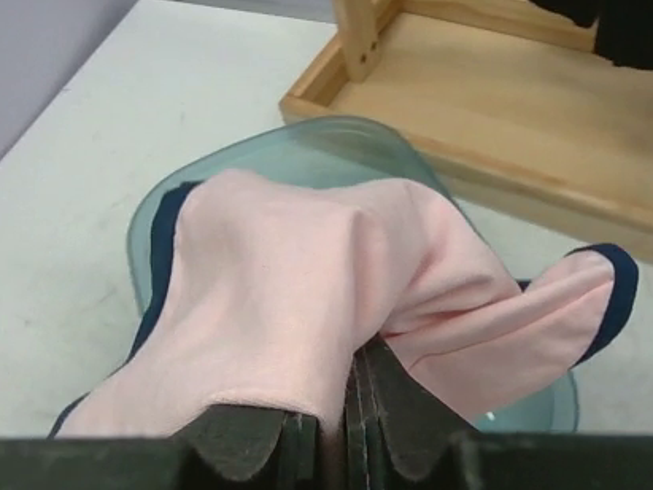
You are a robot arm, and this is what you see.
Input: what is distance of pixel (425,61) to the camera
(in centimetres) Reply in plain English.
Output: Along the camera's viewing axis, pixel (425,61) is 67.9 cm out.
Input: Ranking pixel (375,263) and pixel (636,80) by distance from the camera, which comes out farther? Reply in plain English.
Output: Comparing how far pixel (375,263) and pixel (636,80) are from the camera, the farther is pixel (636,80).
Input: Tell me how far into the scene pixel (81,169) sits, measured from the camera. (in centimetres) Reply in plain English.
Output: The distance between the lens and pixel (81,169) is 69.8 cm.
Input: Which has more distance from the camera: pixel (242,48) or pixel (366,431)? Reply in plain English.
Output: Between pixel (242,48) and pixel (366,431), the one that lies farther from the camera is pixel (242,48).
